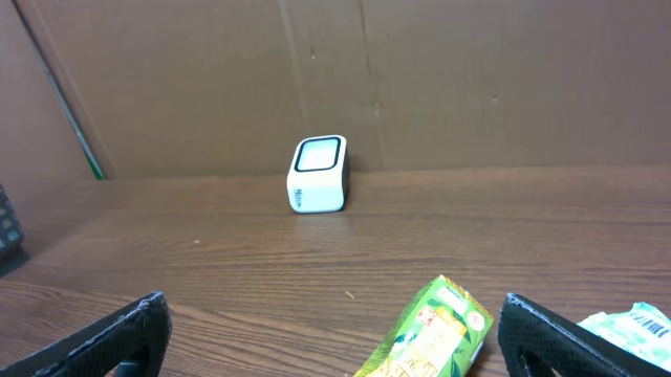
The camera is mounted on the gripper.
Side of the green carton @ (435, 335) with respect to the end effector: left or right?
Hmm, right.
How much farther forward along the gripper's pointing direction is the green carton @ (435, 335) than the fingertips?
About 4.3 inches, forward only.
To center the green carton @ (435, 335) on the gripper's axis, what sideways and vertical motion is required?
Move the gripper 3.0 inches to the right and 5.2 inches down.
